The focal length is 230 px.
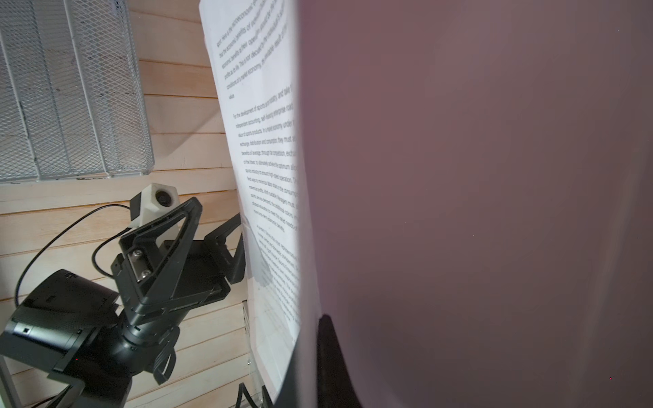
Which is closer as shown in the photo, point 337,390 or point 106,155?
point 337,390

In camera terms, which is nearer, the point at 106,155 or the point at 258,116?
the point at 258,116

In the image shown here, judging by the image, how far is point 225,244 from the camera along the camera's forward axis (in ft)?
0.90

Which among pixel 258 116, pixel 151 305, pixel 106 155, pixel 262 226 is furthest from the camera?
pixel 106 155

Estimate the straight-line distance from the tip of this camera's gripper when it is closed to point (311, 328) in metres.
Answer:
0.01

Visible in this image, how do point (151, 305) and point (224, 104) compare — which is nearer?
point (224, 104)

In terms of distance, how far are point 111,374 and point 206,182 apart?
0.34 metres

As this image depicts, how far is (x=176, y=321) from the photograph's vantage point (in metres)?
0.23

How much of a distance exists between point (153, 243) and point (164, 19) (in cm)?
42.6

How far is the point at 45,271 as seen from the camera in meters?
0.41

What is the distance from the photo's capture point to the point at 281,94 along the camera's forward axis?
0.09 metres

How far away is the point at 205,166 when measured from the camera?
1.616ft

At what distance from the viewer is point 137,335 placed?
0.22m

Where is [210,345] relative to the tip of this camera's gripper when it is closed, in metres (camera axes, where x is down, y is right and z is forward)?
(0.293, -0.250, 0.481)

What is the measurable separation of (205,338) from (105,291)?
1.317ft

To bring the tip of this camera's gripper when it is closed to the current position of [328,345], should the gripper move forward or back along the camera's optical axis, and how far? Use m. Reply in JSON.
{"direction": "back", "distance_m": 0.018}

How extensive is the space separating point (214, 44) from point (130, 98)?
1.015 ft

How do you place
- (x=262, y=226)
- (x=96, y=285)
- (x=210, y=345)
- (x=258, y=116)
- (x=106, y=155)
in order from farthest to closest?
(x=210, y=345) → (x=106, y=155) → (x=96, y=285) → (x=262, y=226) → (x=258, y=116)

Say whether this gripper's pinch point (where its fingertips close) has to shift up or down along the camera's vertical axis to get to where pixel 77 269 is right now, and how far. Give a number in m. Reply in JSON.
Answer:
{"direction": "down", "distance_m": 0.072}

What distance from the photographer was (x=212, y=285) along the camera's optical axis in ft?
0.79

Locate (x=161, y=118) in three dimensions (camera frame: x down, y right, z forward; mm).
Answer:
(-148, -289, 444)

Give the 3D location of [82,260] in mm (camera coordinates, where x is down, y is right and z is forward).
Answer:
(108, -433, 433)

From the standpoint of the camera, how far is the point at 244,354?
0.62 meters

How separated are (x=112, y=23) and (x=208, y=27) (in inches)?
11.93

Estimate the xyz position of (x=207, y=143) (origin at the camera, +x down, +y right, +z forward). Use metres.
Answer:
(-0.112, -0.220, 0.486)

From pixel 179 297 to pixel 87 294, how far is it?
4.31 inches

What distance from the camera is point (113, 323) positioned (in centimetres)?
22.9
